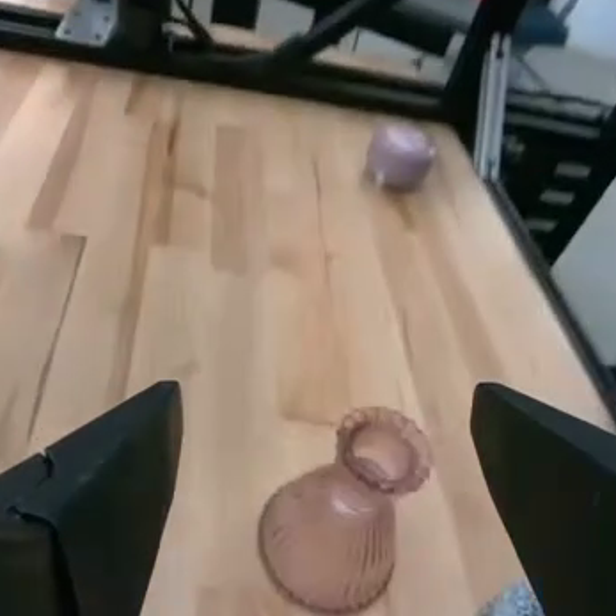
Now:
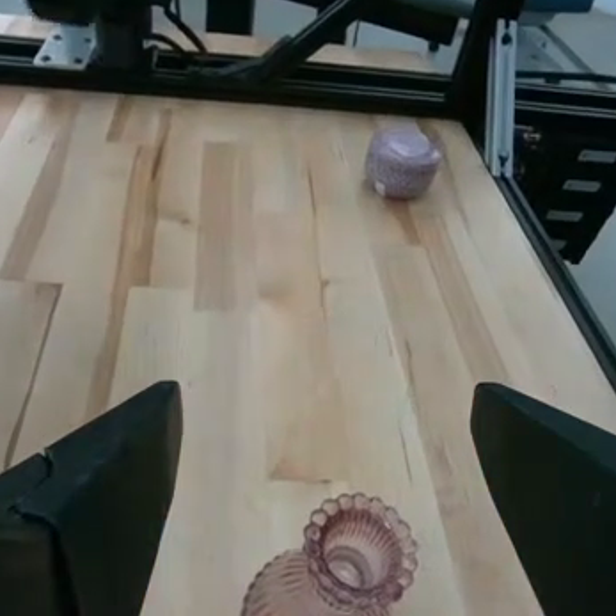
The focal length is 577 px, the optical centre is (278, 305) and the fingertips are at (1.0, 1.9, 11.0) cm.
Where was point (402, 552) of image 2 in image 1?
[419, 454]
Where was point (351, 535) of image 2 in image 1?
[375, 439]
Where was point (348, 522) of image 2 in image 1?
[373, 429]
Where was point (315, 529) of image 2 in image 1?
[345, 432]
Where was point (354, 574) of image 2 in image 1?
[379, 468]
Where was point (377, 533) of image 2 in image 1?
[397, 439]
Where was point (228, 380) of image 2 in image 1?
[242, 334]
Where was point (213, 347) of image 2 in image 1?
[229, 305]
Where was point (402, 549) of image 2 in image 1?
[419, 452]
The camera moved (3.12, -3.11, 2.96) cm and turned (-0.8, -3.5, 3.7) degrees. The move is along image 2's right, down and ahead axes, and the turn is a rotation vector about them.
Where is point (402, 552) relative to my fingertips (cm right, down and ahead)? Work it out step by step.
In image 1: (419, 454)
Lens distortion: small
Without the rotation = (419, 454) rotated by (0.8, 3.5, -3.7) degrees = (466, 437)
Disparity in y = 437 - 552 = -115 px
Pixels from centre = 437 - 305 = 132 px
Depth = (focal length * move down - pixels from centre * move ahead) / disparity = (577 * (-3.11) - 132 * 2.96) / (-115) = (-1794.47 - 390.72) / (-115) = -2185.19 / (-115) = 19.0 cm
Right of the camera = (x - centre x) * depth / focal length = (402 - 278) * 19.0 / 577 = 4.1 cm
Down from the camera = (y - centre y) * depth / focal length = (552 - 305) * 19.0 / 577 = 8.1 cm
Offset = (right, down, depth) - fingertips = (4.1, 8.1, 19.0) - (1.0, 1.9, 11.0) = (3.1, 6.2, 8.0) cm
If I closed now, would that point be between the fingertips? no
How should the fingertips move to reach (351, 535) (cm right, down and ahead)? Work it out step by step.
In image 1: (375, 439)
Lens distortion: small
Without the rotation = (375, 439) rotated by (0.8, 3.5, -3.7) degrees = (420, 424)
Disparity in y = 424 - 535 = -111 px
Pixels from centre = 424 - 305 = 119 px
Depth = (focal length * move down - pixels from centre * move ahead) / disparity = (577 * (-3.11) - 119 * 2.96) / (-111) = (-1794.47 - 352.24) / (-111) = -2146.71 / (-111) = 19.3 cm
Right of the camera = (x - centre x) * depth / focal length = (351 - 278) * 19.3 / 577 = 2.4 cm
Down from the camera = (y - centre y) * depth / focal length = (535 - 305) * 19.3 / 577 = 7.7 cm
Offset = (right, down, depth) - fingertips = (2.4, 7.7, 19.3) - (1.0, 1.9, 11.0) = (1.4, 5.8, 8.3) cm
If I closed now, would that point be between the fingertips? no
